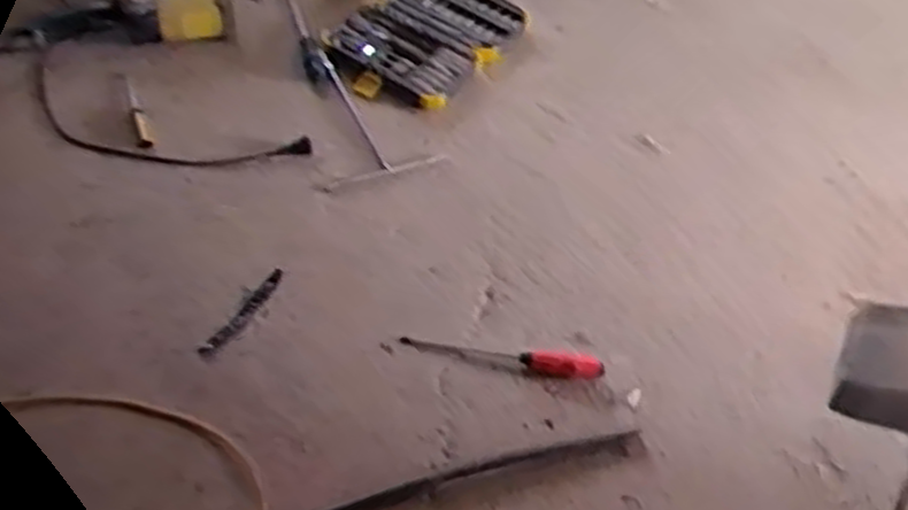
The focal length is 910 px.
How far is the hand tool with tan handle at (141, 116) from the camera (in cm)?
138.5
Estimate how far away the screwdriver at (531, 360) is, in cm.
117.1
